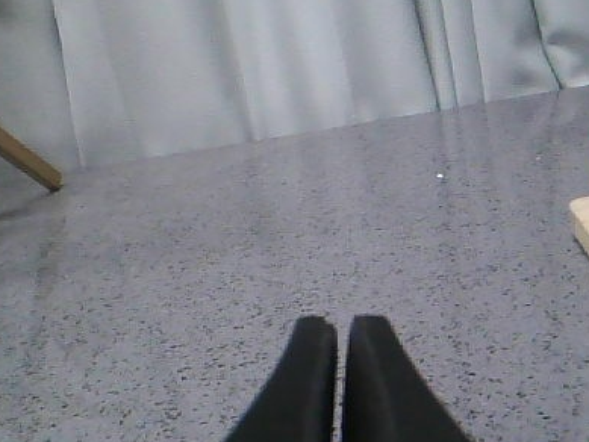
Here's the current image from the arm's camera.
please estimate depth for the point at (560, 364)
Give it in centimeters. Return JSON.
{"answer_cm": 30.0}
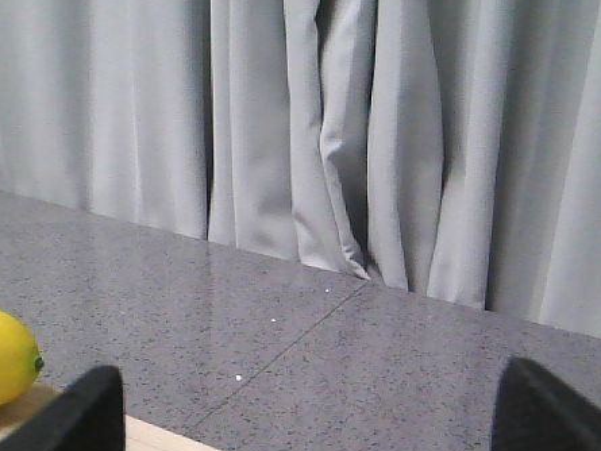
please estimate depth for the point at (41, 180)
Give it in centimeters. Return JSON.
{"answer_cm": 87.7}
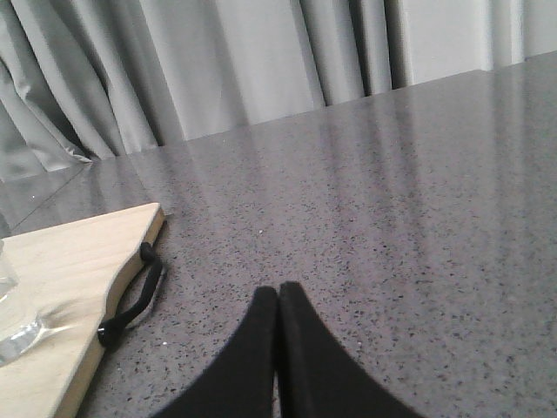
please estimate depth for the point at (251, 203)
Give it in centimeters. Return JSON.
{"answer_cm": 41.9}
